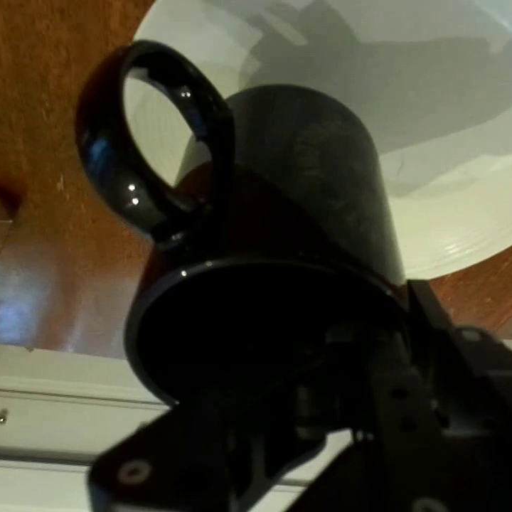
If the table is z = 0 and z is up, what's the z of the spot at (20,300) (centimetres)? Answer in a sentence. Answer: It's 0.0 cm up.
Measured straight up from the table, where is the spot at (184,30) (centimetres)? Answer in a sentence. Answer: Its height is 2.0 cm.
